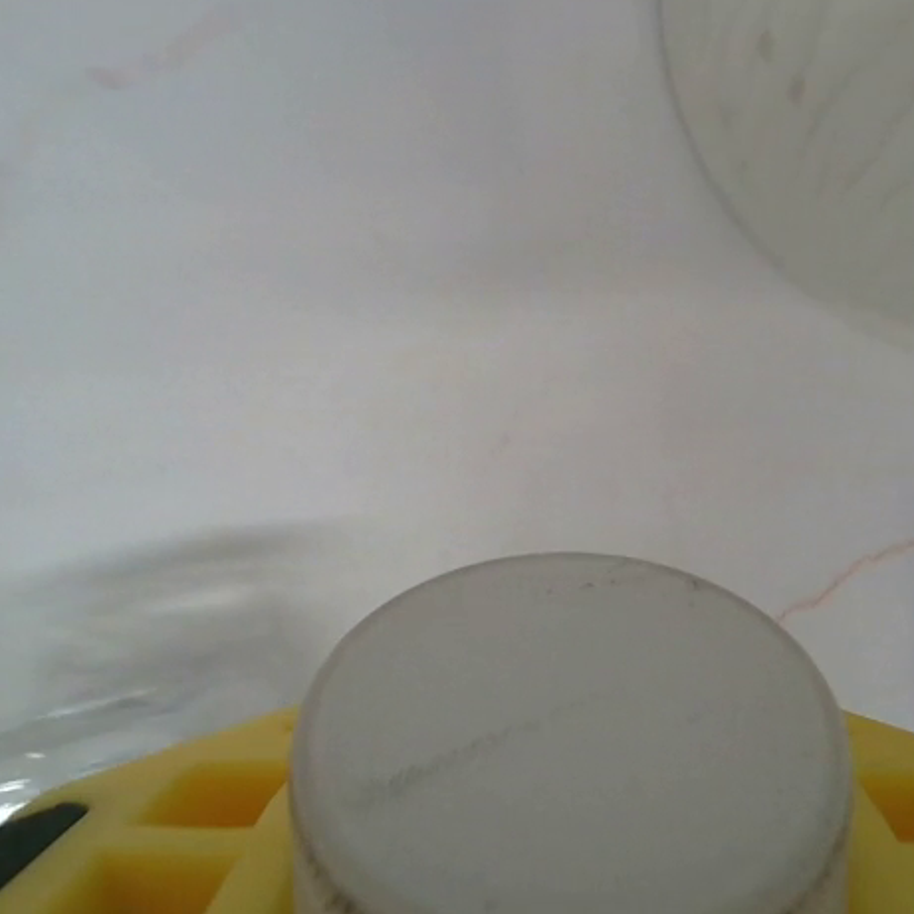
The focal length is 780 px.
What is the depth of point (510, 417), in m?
0.228
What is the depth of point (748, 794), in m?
0.054
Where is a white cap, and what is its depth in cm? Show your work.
Pixel: (552, 738)
Opposite edges: (296, 738), (845, 738)
Size in pixels = 845 − 296 = 549 px
True size ≈ 4.1 cm
Distance = focal length × true size ÷ size in pixels = 780 × 4.1 ÷ 549 = 5.8 cm
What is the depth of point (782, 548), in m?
0.226
